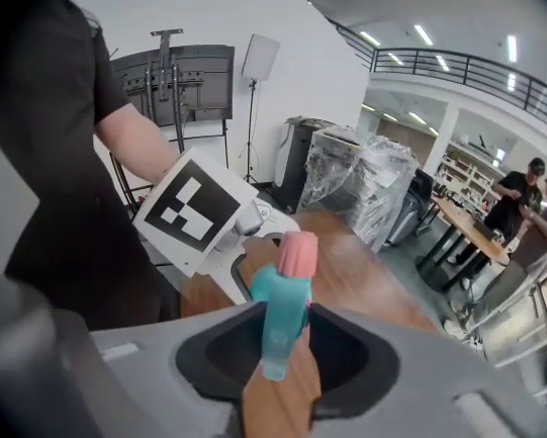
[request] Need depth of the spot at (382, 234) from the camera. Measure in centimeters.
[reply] About 98 cm
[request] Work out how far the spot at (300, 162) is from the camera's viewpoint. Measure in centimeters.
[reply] About 140 cm
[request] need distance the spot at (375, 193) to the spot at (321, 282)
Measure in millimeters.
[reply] About 617 mm
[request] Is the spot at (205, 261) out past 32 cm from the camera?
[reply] Nope
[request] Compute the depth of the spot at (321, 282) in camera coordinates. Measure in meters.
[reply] About 0.37 m
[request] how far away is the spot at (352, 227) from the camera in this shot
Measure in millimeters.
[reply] About 834 mm
